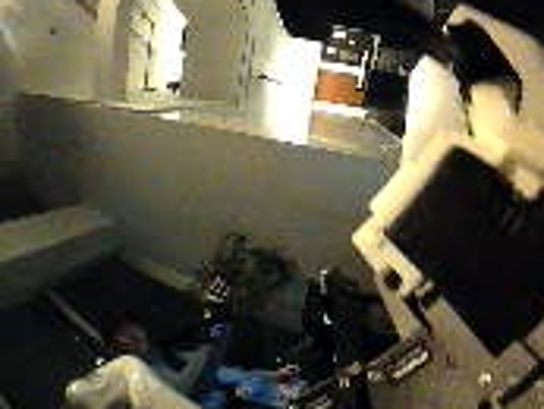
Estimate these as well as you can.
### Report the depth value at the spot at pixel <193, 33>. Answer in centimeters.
around 278.0 cm

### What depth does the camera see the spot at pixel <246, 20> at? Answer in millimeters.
around 2588 mm

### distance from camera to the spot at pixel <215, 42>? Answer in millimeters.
around 2797 mm

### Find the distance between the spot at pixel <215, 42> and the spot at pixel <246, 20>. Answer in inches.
around 21.4 in

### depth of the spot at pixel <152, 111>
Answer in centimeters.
around 217.6 cm

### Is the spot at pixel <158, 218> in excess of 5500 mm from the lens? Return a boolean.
false

